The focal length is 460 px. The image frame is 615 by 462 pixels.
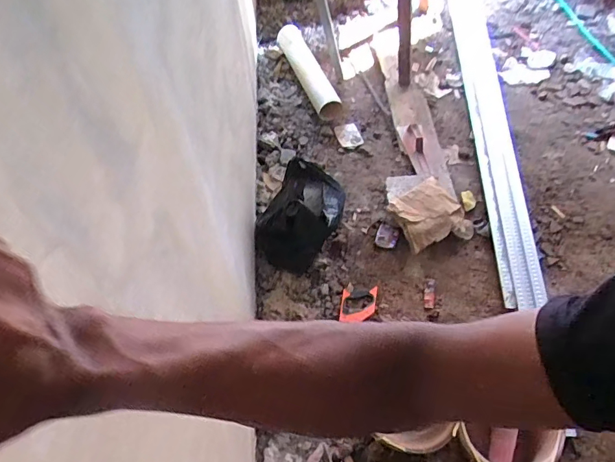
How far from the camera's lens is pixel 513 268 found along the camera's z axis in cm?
156.0

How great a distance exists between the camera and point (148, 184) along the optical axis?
2.085ft

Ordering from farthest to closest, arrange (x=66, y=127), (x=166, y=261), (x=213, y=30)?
(x=213, y=30) → (x=166, y=261) → (x=66, y=127)

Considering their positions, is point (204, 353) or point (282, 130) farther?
point (282, 130)

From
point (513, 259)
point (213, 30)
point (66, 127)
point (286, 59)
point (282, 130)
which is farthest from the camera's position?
point (286, 59)

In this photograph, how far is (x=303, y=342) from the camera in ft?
0.996

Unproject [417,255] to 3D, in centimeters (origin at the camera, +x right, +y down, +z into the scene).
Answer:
(38.6, 8.5, 162.4)

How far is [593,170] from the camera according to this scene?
1730 mm

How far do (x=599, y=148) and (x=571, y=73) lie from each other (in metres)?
0.371

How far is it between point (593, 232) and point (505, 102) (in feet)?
1.871

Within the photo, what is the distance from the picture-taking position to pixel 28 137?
379 mm

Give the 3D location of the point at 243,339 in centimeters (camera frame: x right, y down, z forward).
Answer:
(-4.0, 6.7, 28.6)

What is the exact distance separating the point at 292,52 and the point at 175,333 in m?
2.238

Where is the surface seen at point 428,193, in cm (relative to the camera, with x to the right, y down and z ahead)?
(44.3, -13.9, 170.1)

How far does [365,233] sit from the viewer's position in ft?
5.519

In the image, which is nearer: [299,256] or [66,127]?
[66,127]

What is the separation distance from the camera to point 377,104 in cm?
201.2

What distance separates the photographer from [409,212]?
5.441 ft

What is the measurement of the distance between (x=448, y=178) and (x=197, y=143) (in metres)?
1.118

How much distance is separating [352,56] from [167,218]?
166.3 centimetres

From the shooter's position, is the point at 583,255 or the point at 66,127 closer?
the point at 66,127

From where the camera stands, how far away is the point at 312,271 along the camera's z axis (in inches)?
62.95

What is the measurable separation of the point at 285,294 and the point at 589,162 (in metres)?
1.241
